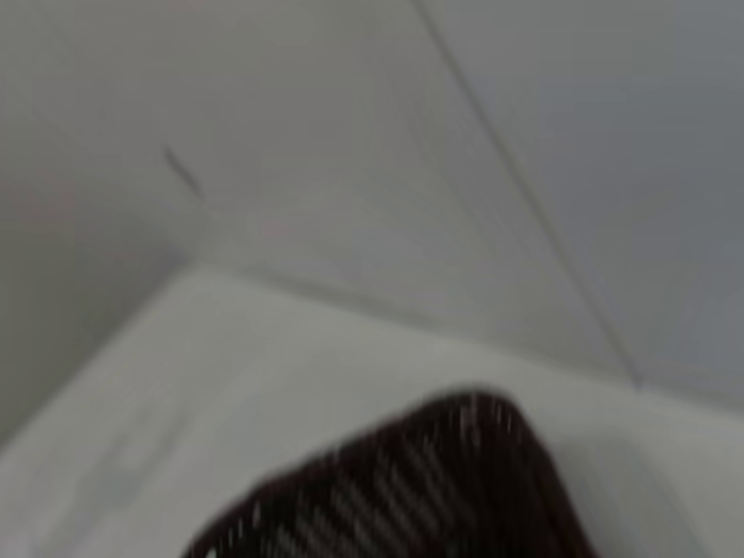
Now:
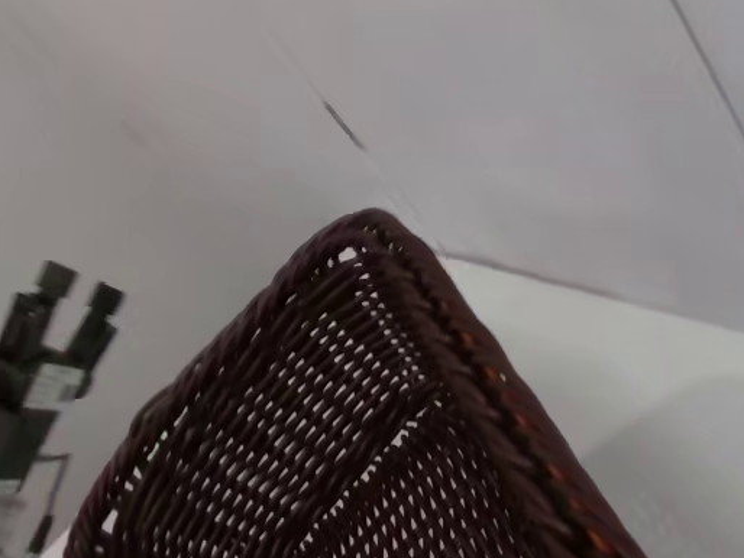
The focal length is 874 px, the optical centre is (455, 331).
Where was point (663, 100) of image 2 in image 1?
[481, 187]
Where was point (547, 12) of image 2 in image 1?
[383, 111]
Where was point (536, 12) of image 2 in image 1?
[373, 109]
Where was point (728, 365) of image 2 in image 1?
[538, 389]
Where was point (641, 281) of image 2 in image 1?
[465, 317]
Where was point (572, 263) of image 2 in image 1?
[404, 299]
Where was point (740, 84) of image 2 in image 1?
[540, 185]
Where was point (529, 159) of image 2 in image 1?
[365, 216]
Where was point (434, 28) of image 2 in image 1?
[279, 105]
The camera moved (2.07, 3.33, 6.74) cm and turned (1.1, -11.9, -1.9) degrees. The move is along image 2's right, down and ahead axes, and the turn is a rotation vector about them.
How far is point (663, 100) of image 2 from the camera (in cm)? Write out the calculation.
Same point in image 1: (481, 187)
Lens distortion: small
Without the rotation = (481, 187) rotated by (-1.1, 11.9, 1.9) degrees = (671, 204)
Parallax in y = 204 - 100 = 104 px
Pixels from centre = 204 - 331 = -127 px
Depth = (focal length · move down - pixels from centre · move ahead) / parallax = (874 · 3.33 - (-127) · 6.74) / 104 = (2910.42 - (-855.98)) / 104 = 3766.4 / 104 = 36.2 cm
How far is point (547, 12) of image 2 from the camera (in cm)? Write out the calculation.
Same point in image 1: (383, 111)
Lens distortion: small
Without the rotation = (383, 111) rotated by (-1.1, 11.9, 1.9) degrees = (572, 128)
Parallax in y = 128 - 12 = 116 px
Pixels from centre = 128 - 331 = -203 px
Depth = (focal length · move down - pixels from centre · move ahead) / parallax = (874 · 3.33 - (-203) · 6.74) / 116 = (2910.42 - (-1368.22)) / 116 = 4278.64 / 116 = 36.9 cm
